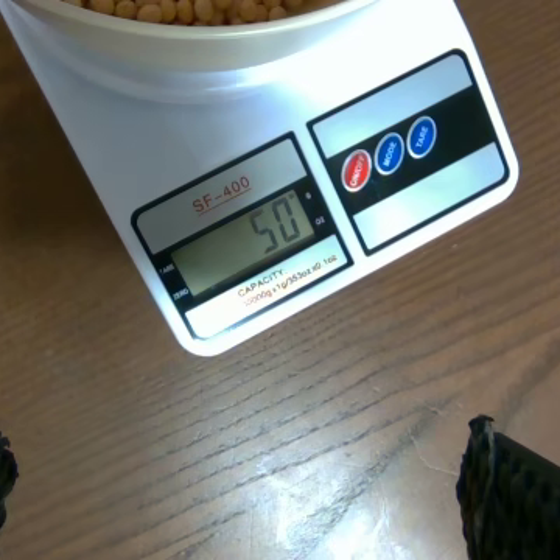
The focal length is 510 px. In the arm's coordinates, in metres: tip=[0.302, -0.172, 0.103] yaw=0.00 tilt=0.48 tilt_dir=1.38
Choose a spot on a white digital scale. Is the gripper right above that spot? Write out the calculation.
White digital scale: pixel (283, 170)
Spot straight below the gripper: (209, 368)
Gap right in the image ≈ 0.026 m
Gap up in the image ≈ 0.076 m
Image right, in the arm's axes = (cos(yaw), sin(yaw)) = (cos(0.00), sin(0.00)) = (1.000, 0.000)
Image up, in the arm's axes = (-sin(yaw), cos(yaw)) = (0.000, 1.000)
Move = gap right * image right + gap up * image up = 0.026 * (1.000, 0.000) + 0.076 * (0.000, 1.000) = (0.026, 0.076) m
New position = tip + move = (0.302, -0.172) + (0.026, 0.076) = (0.328, -0.096) m
Length of the move = sqrt(0.026^2 + 0.076^2) = 0.080 m
Lined up (within 0.02 m)? 0.080 >= 0.02, so no
